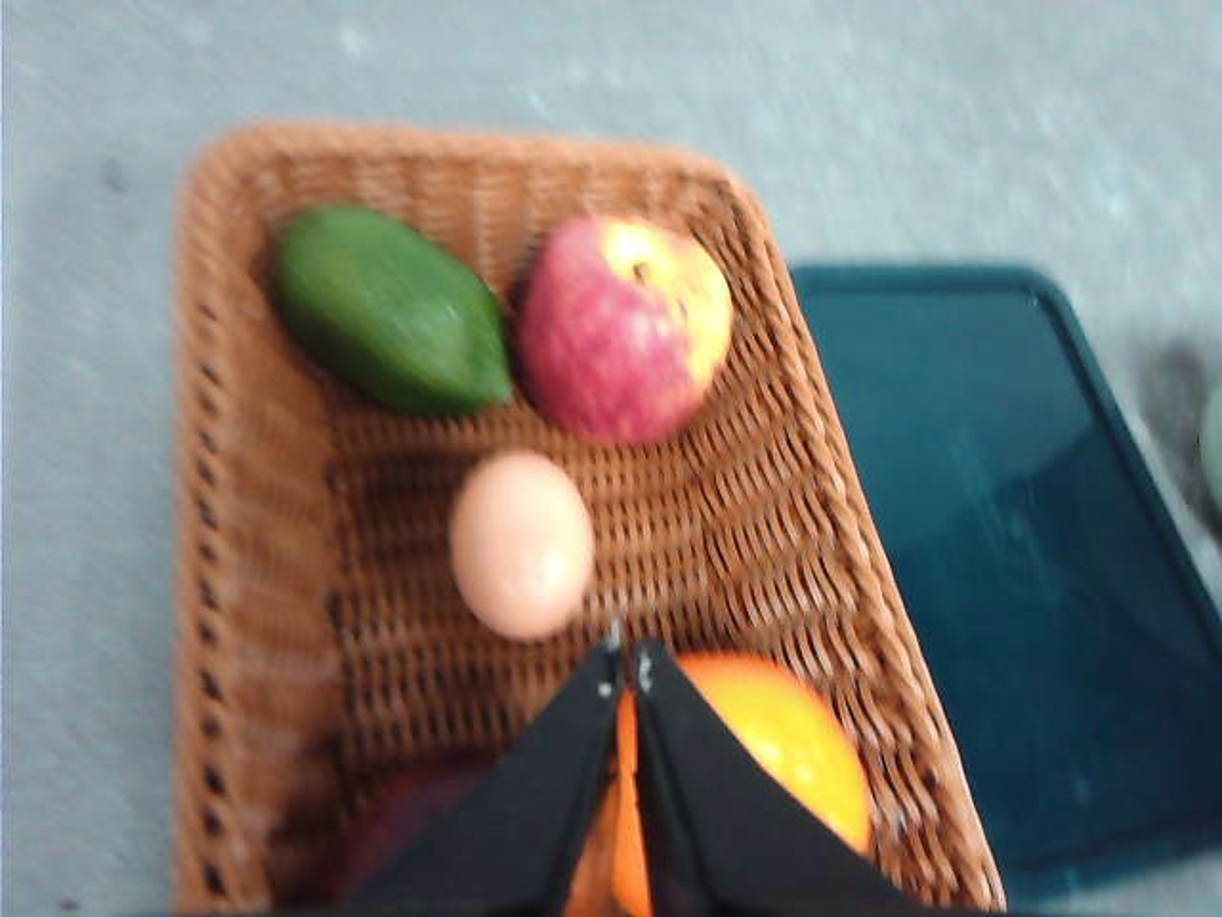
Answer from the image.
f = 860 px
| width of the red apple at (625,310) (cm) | 6.7 |
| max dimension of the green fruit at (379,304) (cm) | 8.4 |
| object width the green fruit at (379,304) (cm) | 5.3 |
